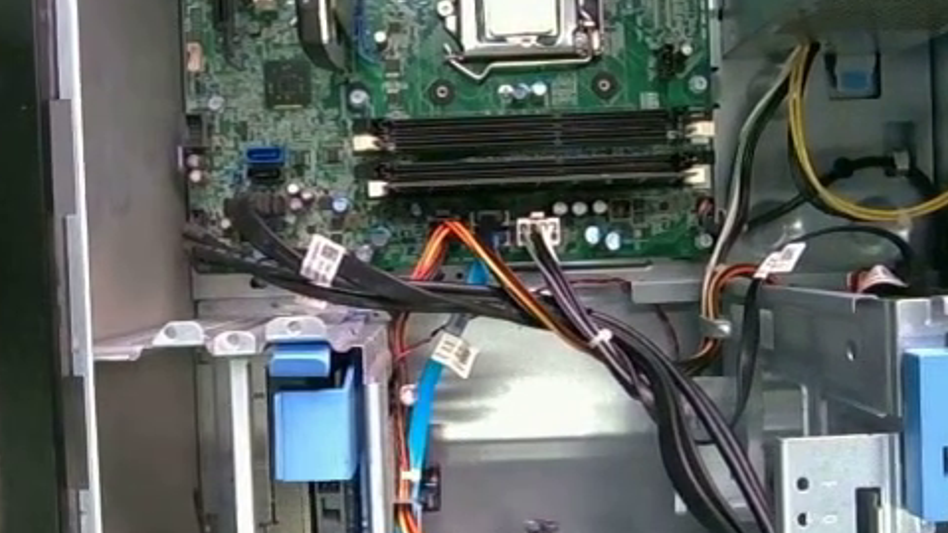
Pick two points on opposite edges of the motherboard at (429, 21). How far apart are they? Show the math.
Physical size ≈ 24.3 cm
Opposite edges: (185, 28), (705, 15)
Apparent size = √((705 - 185)² + (28 - 15)²) = 520 px
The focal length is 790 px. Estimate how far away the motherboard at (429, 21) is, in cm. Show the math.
Distance = focal length · physical size / apparent size = 790 · 24.3 / 520 = 36.9 cm
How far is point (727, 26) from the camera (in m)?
0.364
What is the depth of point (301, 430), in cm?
22.7
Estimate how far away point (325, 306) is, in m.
0.321
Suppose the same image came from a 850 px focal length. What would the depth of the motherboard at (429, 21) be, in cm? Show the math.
Distance = focal length · physical size / apparent size = 850 · 24.3 / 520 = 39.7 cm
